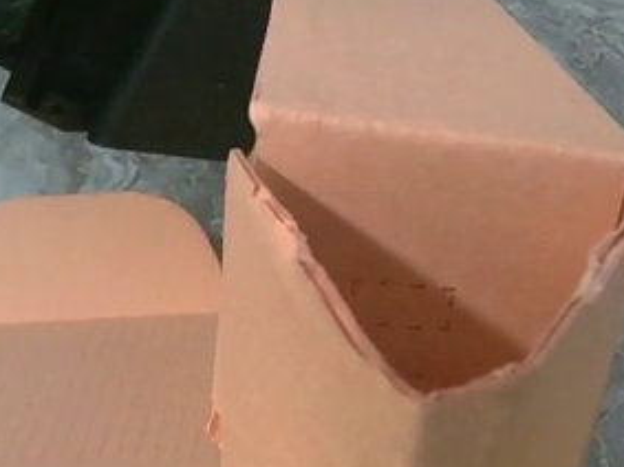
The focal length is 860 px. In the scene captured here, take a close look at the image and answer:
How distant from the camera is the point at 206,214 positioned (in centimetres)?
30.9

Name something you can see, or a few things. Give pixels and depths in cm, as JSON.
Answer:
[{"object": "paper box", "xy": [400, 446], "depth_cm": 5.9}]

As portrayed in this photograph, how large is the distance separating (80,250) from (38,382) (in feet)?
0.138

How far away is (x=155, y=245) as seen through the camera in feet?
0.892

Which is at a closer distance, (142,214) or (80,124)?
(80,124)

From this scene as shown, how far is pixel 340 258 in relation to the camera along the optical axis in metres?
0.082

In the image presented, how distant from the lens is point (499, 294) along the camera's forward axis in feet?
0.270

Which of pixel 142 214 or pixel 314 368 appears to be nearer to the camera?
pixel 314 368

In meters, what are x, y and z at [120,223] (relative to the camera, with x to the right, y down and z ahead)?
(-0.059, -0.003, 0.273)

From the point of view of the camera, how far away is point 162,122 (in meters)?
0.196

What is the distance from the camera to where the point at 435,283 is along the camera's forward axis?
0.269 ft

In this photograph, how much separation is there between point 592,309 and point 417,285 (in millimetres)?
21

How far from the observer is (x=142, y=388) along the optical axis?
9.66 inches

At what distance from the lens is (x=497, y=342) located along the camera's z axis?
0.278ft

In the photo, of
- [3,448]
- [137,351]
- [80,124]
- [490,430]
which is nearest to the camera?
[490,430]

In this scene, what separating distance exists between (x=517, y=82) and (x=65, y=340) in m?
0.197

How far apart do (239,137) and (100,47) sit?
3.6cm

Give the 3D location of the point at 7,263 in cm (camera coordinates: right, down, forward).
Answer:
(-9.0, 0.9, 26.4)
